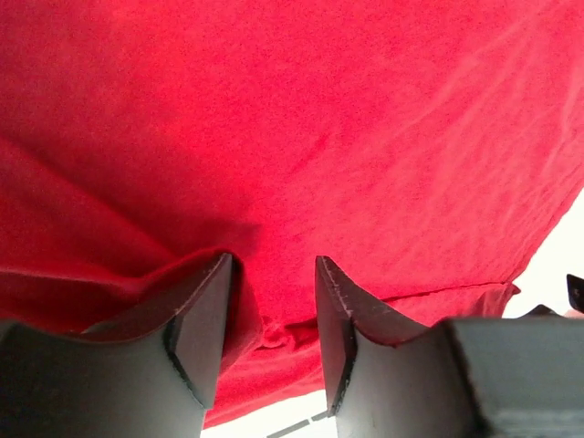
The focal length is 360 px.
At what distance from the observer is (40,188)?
113 mm

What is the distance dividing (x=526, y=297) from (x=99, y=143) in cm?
62.6

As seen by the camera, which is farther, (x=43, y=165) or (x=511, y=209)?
(x=511, y=209)

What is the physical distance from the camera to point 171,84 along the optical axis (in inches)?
4.62

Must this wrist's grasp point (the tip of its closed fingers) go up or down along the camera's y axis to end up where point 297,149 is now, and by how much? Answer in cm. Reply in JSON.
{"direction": "up", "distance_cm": 4.9}

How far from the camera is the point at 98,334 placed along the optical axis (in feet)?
0.221

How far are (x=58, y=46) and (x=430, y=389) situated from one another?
11.8cm

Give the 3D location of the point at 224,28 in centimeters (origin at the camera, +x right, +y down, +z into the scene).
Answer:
(-2.0, -6.3, 11.6)

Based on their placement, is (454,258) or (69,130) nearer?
(69,130)

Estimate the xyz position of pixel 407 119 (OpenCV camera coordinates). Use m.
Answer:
(0.064, -0.054, 0.185)

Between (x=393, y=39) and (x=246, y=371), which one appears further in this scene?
(x=246, y=371)

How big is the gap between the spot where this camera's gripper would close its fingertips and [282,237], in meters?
0.040

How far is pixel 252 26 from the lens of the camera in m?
0.120

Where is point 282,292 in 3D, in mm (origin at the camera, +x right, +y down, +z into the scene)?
(-2, 42, 214)

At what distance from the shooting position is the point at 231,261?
164mm

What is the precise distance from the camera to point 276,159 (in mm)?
157

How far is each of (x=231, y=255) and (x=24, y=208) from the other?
0.261 feet

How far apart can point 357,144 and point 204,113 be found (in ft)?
0.265

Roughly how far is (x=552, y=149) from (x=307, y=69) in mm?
270

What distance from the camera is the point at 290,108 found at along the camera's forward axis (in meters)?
0.146

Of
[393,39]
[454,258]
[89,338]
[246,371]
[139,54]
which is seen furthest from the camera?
[454,258]

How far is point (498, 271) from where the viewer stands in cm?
40.6

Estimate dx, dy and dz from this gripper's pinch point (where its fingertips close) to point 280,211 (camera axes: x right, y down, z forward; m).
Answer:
(0.003, -0.022, 0.027)

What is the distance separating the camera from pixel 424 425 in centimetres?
5.0

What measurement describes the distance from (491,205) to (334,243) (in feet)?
0.559

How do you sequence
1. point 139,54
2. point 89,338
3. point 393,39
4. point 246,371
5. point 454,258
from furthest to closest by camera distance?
point 454,258 > point 246,371 > point 393,39 > point 139,54 > point 89,338

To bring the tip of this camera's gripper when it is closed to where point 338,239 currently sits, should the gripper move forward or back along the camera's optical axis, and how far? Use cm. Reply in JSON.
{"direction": "forward", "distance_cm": 6.5}
